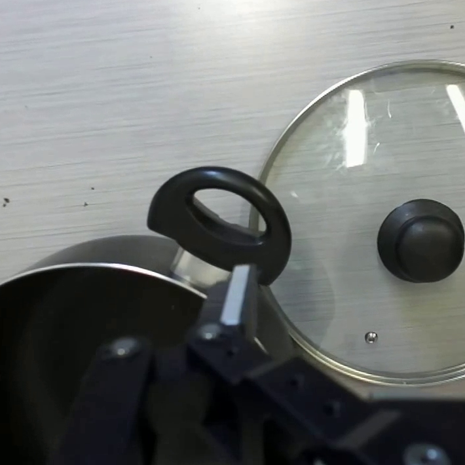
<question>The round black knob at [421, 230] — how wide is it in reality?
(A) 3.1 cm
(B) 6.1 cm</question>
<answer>B</answer>
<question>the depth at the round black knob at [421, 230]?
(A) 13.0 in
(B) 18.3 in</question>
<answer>A</answer>
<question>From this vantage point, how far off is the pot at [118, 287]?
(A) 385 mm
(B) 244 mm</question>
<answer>A</answer>
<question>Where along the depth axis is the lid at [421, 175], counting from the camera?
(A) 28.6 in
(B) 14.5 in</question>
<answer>B</answer>
